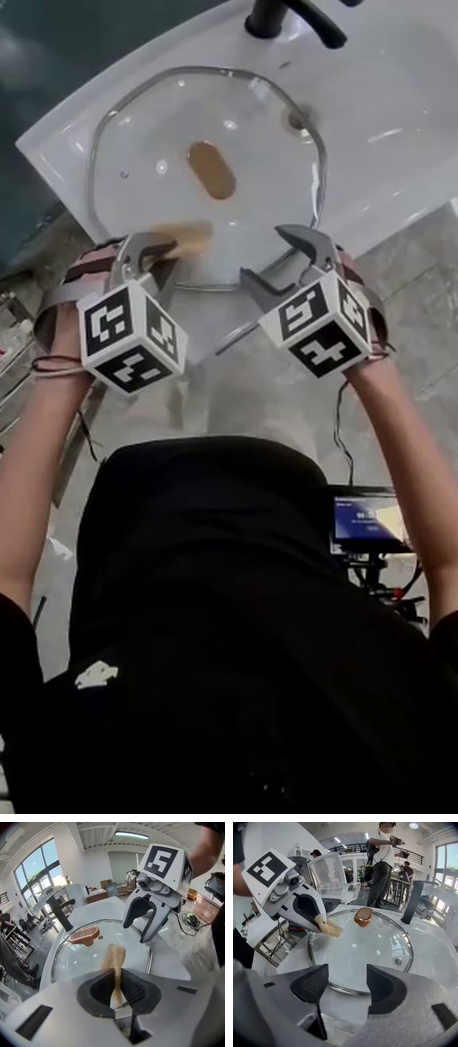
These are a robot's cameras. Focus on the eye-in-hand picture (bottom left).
How far does the camera sit from the spot at pixel <167, 966>? Use cm.

approx. 11.2 cm

Is the lid at <73, 960> nearer than 40 cm to the camera or not? Return a boolean.

true

Who is nearer to the camera, the spot at pixel <111, 979> or the spot at pixel <101, 955>?

the spot at pixel <111, 979>

closest to cam between the spot at pixel <143, 888> and the spot at pixel <62, 966>?

the spot at pixel <143, 888>

